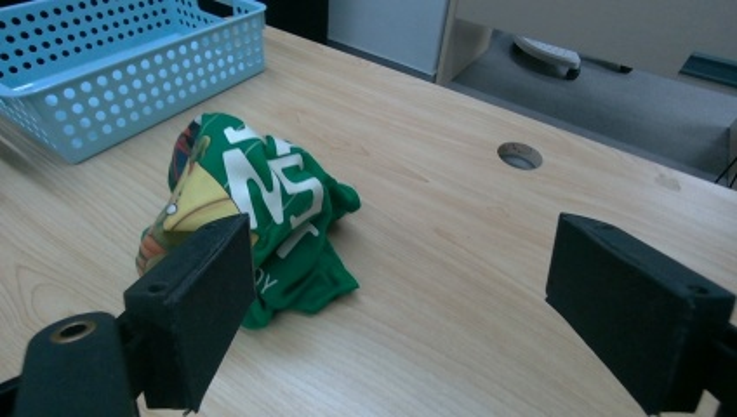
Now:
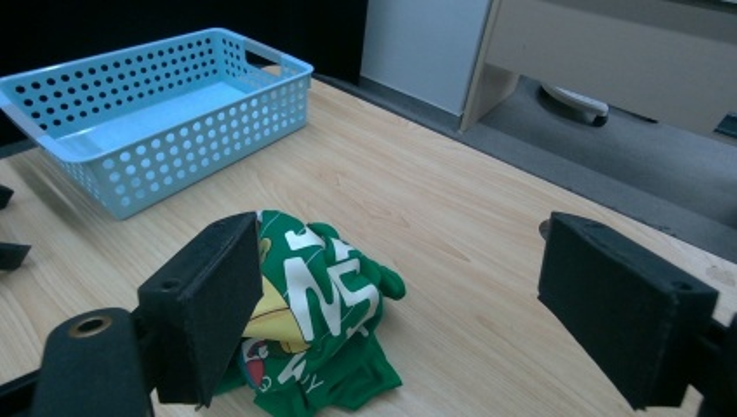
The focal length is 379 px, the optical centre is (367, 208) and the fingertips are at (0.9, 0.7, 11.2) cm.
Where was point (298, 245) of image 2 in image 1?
[237, 139]
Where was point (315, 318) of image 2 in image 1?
[258, 207]
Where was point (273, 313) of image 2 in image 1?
[215, 204]
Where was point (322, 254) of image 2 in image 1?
[261, 147]
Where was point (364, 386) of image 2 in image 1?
[322, 292]
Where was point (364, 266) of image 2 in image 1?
[307, 163]
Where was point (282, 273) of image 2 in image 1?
[221, 165]
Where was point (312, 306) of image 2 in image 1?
[253, 196]
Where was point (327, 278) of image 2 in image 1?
[266, 167]
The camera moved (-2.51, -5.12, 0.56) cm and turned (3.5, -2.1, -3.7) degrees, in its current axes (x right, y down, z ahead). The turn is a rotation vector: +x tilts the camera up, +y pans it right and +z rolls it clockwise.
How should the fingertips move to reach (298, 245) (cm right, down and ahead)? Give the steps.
Match in image 1: (237, 139)
Lens distortion: small
With the camera's turn undone = (237, 139) rotated by (-3.5, 2.1, 3.7) degrees = (257, 156)
Shift in y = 156 - 245 = -89 px
Pixels from centre = 156 - 208 = -52 px
Depth = (focal length * move down - pixels from centre * move ahead) / shift = (379 * (-5.12) - (-52) * 0.56) / (-89) = (-1940.48 - (-29.12)) / (-89) = -1911.36 / (-89) = 21.5 cm
Right of the camera = (x - centre x) * depth / focal length = (298 - 367) * 21.5 / 379 = -3.9 cm
Down from the camera = (y - centre y) * depth / focal length = (245 - 208) * 21.5 / 379 = 2.1 cm
Offset = (right, down, depth) - fingertips = (-3.9, 2.1, 21.5) - (0.9, 0.7, 11.2) = (-4.8, 1.4, 10.3) cm
Would the fingertips close on that exact spot? no
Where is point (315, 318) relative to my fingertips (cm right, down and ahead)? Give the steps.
Match in image 1: (258, 207)
Lens distortion: small
With the camera's turn undone = (258, 207) rotated by (-3.5, 2.1, 3.7) degrees = (272, 224)
Shift in y = 224 - 318 = -94 px
Pixels from centre = 224 - 208 = 16 px
Depth = (focal length * move down - pixels from centre * move ahead) / shift = (379 * (-5.12) - 16 * 0.56) / (-94) = (-1940.48 - 8.96) / (-94) = -1949.44 / (-94) = 20.7 cm
Right of the camera = (x - centre x) * depth / focal length = (315 - 367) * 20.7 / 379 = -2.8 cm
Down from the camera = (y - centre y) * depth / focal length = (318 - 208) * 20.7 / 379 = 6.0 cm
Offset = (right, down, depth) - fingertips = (-2.8, 6.0, 20.7) - (0.9, 0.7, 11.2) = (-3.7, 5.3, 9.5) cm
Would the fingertips close on that exact spot? no
